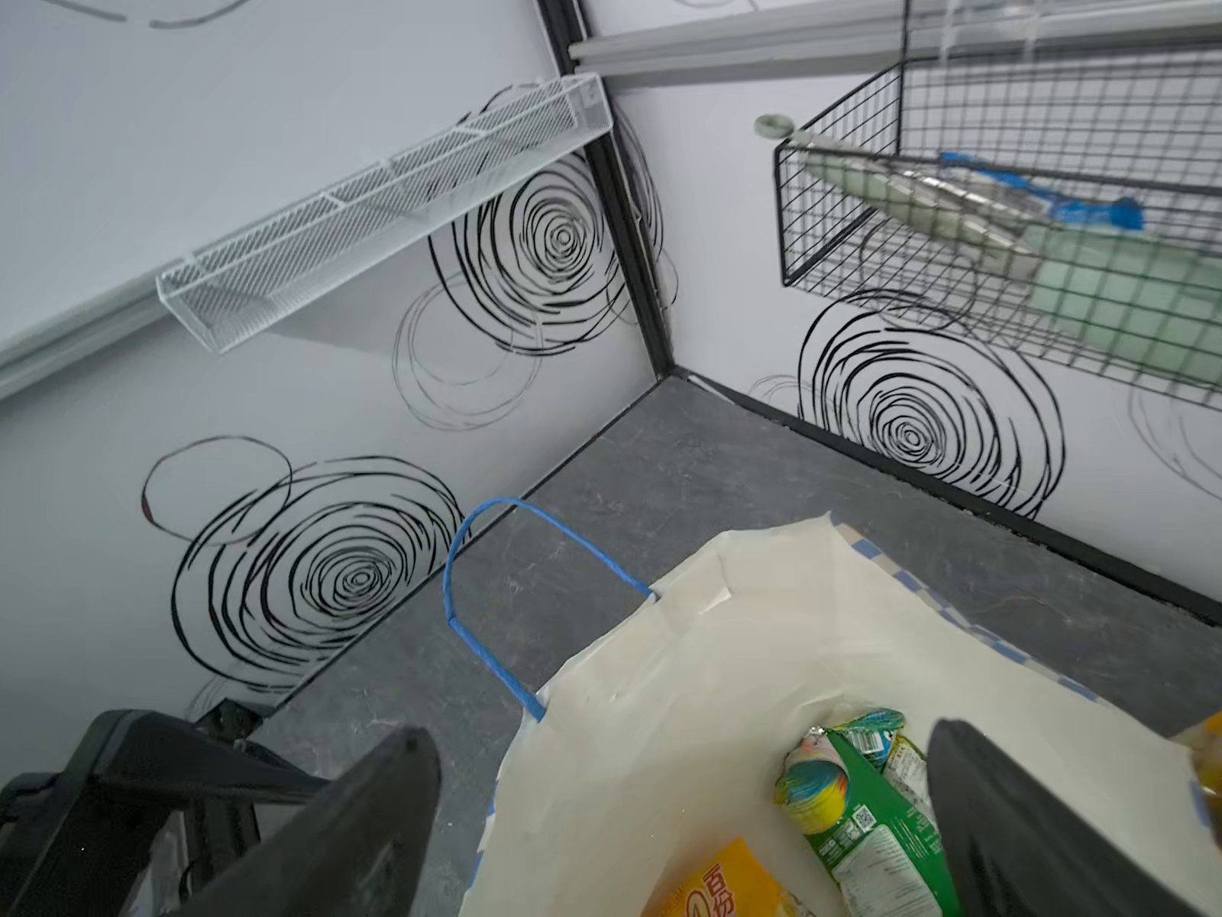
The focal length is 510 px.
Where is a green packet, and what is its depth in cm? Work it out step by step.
Position in the image: (877, 845)
Endpoints: (823, 862), (911, 805)
Size in pixels = sqrt((911 - 823)^2 + (862 - 805)^2) = 105 px
Actual size: about 7.4 cm
Depth = focal length * actual size / size in pixels = 510 * 7.4 / 105 = 35.9 cm
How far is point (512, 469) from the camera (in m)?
0.781
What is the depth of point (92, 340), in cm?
42.6
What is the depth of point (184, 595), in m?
0.556
